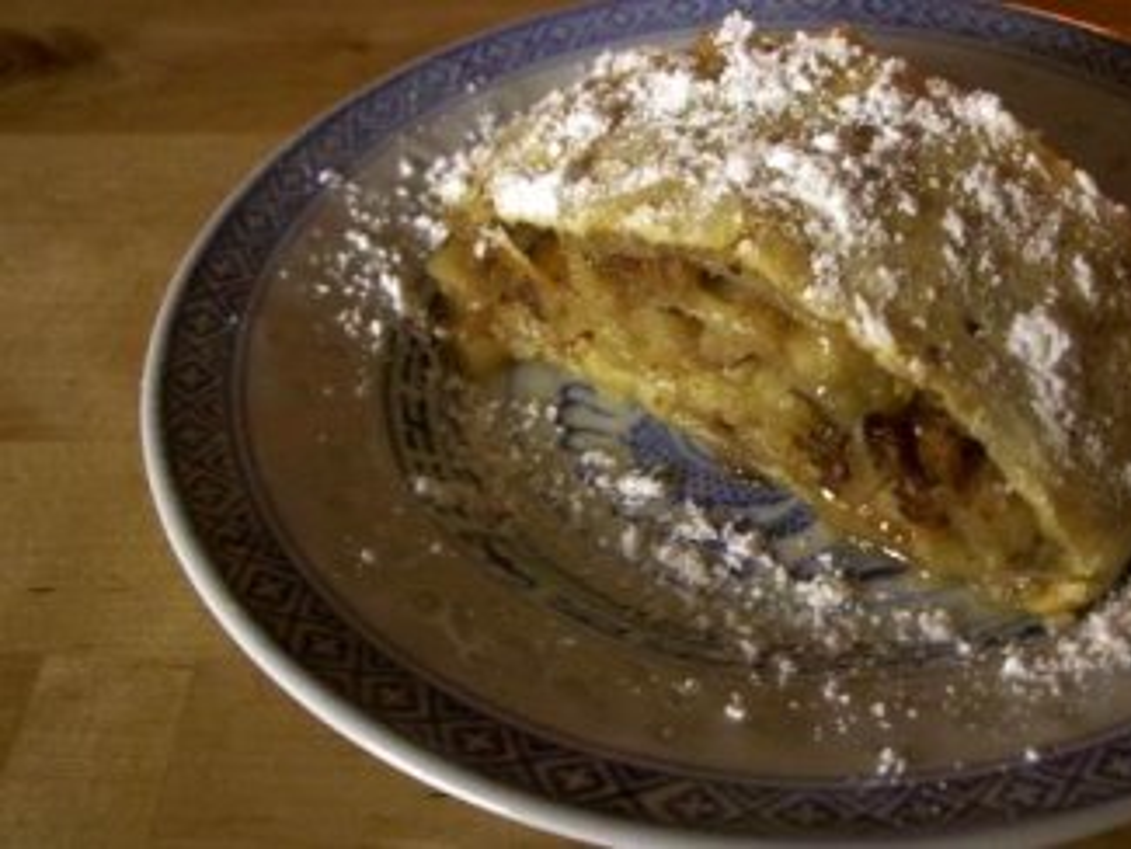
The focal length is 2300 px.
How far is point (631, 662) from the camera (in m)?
0.31
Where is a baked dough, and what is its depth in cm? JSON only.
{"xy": [850, 297], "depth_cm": 32.4}
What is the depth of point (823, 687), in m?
0.31
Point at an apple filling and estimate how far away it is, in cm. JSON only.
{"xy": [746, 387], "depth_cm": 35.2}
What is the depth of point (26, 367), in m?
0.38
